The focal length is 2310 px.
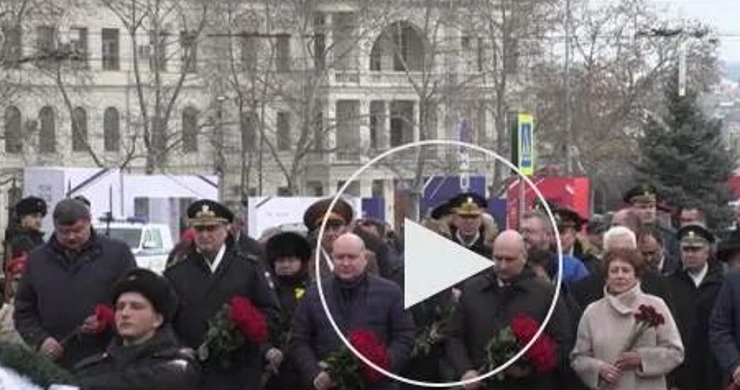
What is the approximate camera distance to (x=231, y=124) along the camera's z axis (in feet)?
263

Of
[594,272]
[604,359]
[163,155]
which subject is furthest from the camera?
[163,155]

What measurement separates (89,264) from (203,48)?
65336 millimetres

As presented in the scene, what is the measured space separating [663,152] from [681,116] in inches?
48.3

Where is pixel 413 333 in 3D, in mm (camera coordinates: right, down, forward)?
(248, 787, 13129)

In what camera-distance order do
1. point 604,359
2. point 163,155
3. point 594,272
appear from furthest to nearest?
1. point 163,155
2. point 594,272
3. point 604,359

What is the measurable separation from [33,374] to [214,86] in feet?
232

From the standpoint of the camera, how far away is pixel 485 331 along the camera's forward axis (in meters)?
12.7

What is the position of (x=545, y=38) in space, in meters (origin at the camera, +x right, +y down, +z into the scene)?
(5.92, -5.28, 77.92)

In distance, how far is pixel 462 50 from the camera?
7837 centimetres

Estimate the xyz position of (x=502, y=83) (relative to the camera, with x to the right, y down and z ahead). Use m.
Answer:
(4.38, -3.69, 76.23)

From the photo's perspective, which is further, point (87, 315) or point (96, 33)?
point (96, 33)

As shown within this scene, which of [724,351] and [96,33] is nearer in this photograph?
[724,351]

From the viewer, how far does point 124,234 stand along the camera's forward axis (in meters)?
43.7

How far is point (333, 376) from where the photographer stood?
12683mm

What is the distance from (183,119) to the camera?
7883 cm

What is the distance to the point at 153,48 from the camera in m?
73.3

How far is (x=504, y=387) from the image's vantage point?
40.8 feet

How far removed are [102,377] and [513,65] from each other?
70310 millimetres

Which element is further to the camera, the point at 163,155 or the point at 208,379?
the point at 163,155

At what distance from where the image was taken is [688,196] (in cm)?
5927

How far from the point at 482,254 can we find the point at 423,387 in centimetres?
135

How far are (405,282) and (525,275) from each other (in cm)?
79
